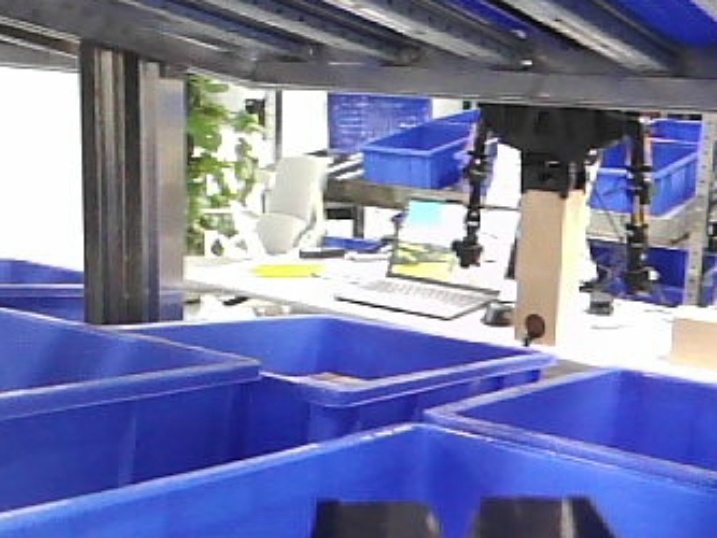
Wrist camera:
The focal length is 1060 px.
> Estimate the camera's range to the point at (166,446).
789 mm
> For this image, determine the depth of the point at (631,405).
1070 mm
> Would the point at (601,392) be more than 500 mm from the camera in this shot?
yep
> i need the depth for the point at (382,336)
1248 mm
> Going by depth from the camera, is the point at (511,474) the nearer one relative to the point at (97,521)?
nope
> distance camera the point at (259,470)
588 mm
